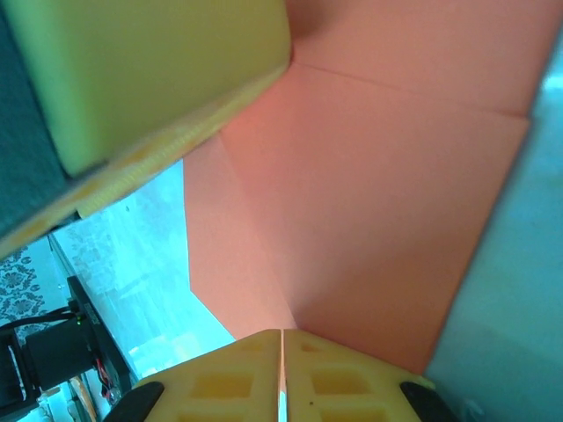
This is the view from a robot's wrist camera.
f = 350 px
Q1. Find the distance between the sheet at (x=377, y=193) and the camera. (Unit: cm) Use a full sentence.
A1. The camera sees the sheet at (x=377, y=193) at a depth of 6.4 cm.

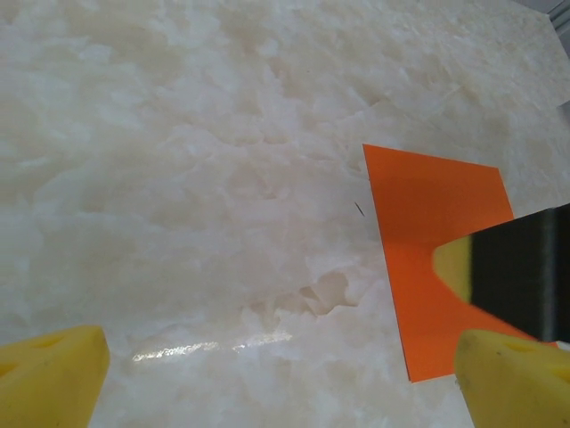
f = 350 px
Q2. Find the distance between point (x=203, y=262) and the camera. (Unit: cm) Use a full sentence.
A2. The camera sees point (x=203, y=262) at a depth of 20.9 cm.

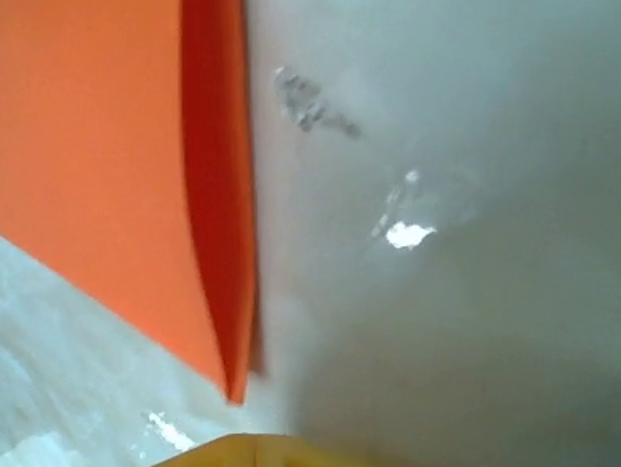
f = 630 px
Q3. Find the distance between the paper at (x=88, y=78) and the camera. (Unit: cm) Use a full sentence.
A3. The camera sees the paper at (x=88, y=78) at a depth of 9.1 cm.

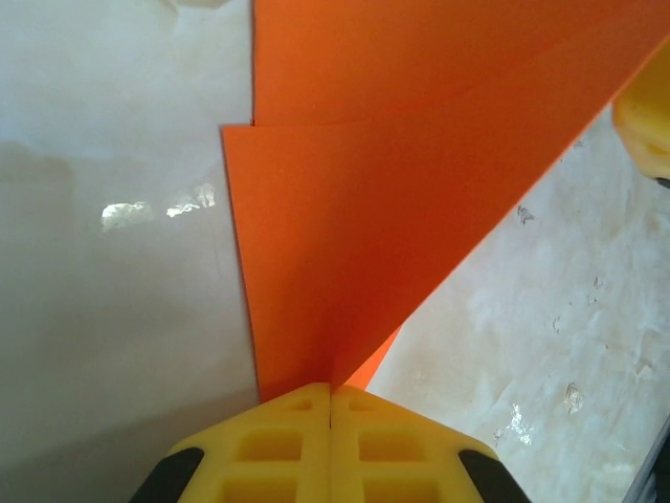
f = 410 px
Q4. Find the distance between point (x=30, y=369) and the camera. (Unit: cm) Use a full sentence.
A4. The camera sees point (x=30, y=369) at a depth of 6.3 cm.

